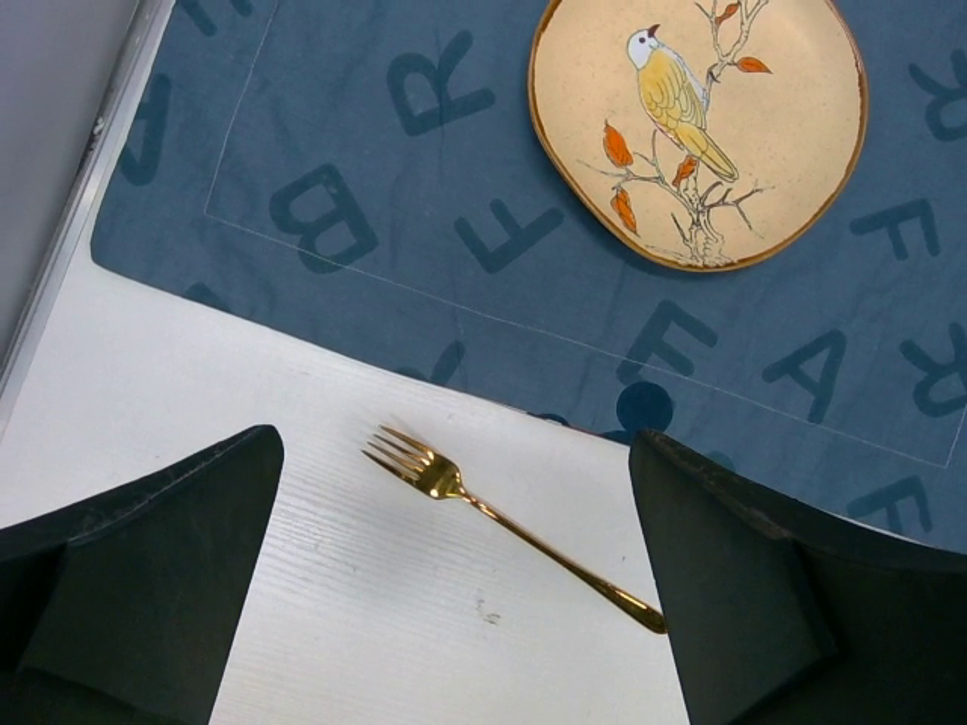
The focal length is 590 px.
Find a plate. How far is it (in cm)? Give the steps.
Location: (698, 129)
Opposite edges: (538, 135), (863, 135)
Apparent span = 863 − 538 = 325 px
Physical span ≈ 19.4 cm
Distance = focal length × physical span ÷ apparent span = 590 × 19.4 ÷ 325 = 35.2 cm
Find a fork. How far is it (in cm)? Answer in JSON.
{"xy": [506, 521], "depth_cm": 34.1}
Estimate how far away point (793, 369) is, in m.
0.361
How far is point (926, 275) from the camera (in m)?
0.372
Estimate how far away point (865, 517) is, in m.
0.365
